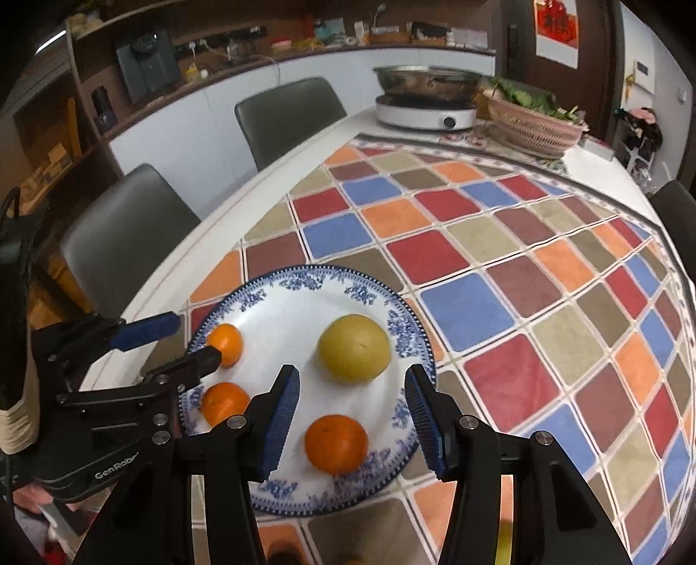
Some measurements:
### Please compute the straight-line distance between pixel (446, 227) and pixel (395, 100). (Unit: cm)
43.7 centimeters

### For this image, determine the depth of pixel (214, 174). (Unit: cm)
82.3 centimeters

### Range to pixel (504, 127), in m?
0.404 meters

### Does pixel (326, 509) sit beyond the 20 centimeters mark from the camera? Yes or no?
No

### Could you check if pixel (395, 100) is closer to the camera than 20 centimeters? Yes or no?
No

